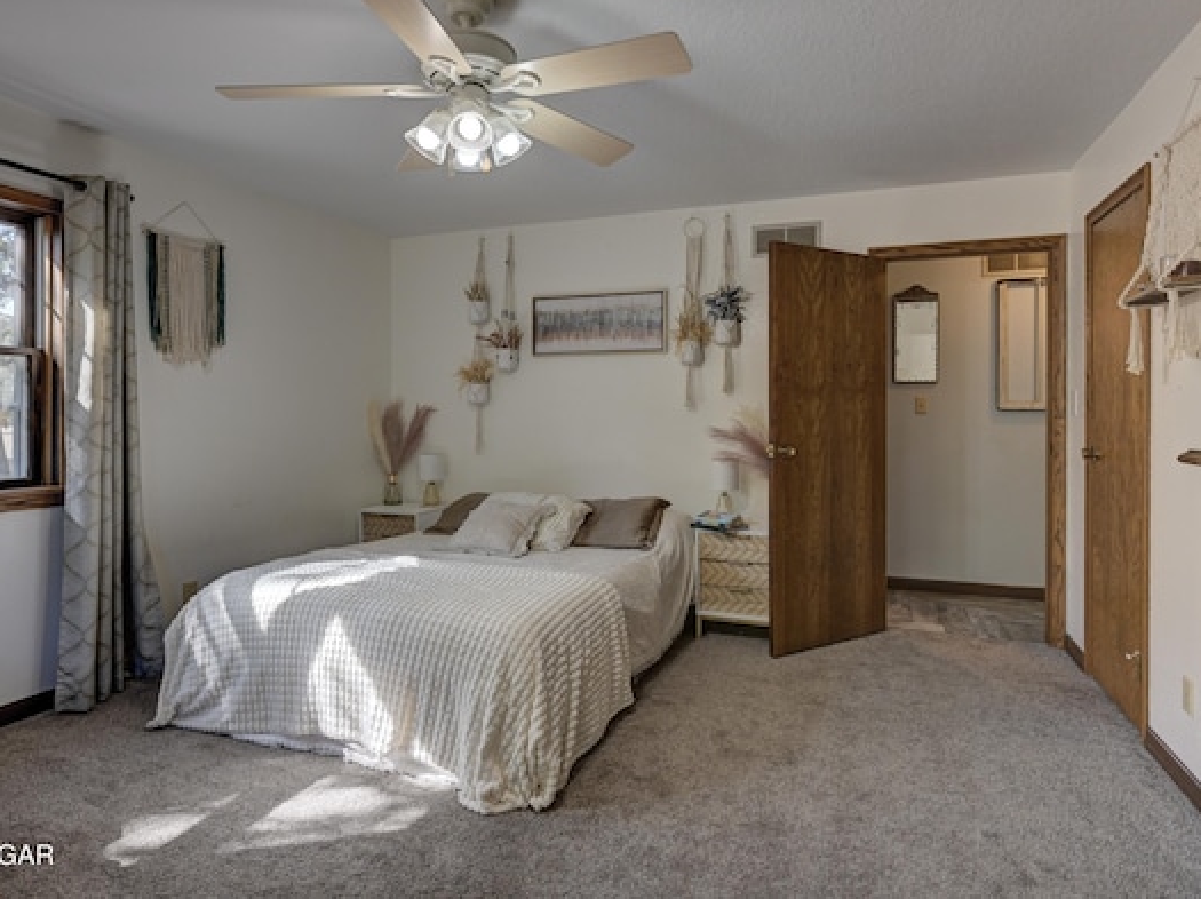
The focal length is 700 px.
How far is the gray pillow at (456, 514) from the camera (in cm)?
414.1
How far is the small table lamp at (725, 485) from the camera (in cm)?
396.3
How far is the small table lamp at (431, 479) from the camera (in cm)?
461.3
